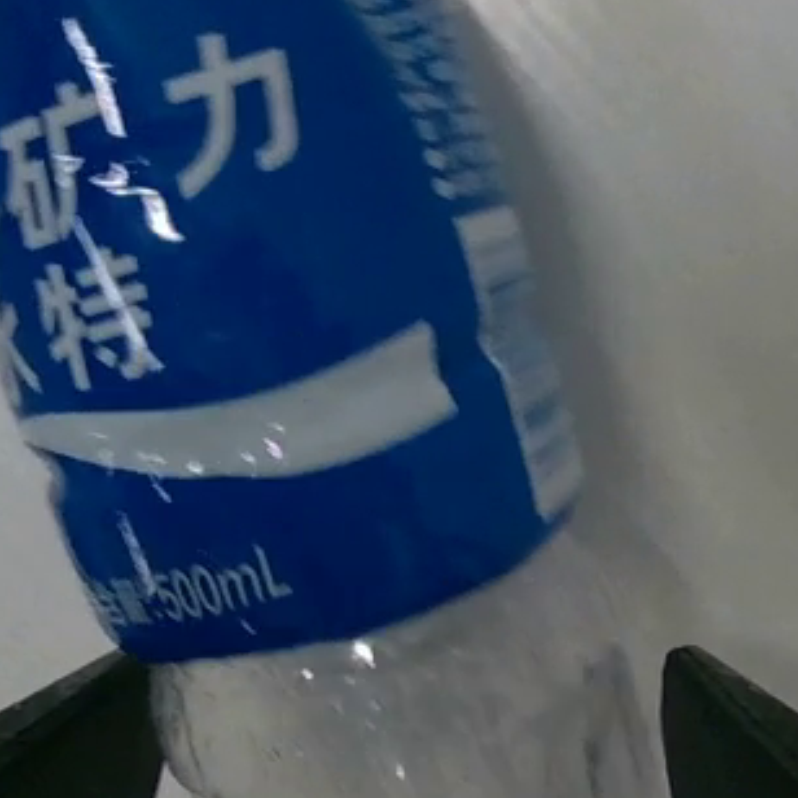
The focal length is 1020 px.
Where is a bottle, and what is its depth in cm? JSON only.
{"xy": [239, 231], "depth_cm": 10.0}
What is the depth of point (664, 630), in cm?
16.6
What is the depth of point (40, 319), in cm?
10.6
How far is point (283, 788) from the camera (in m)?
0.14
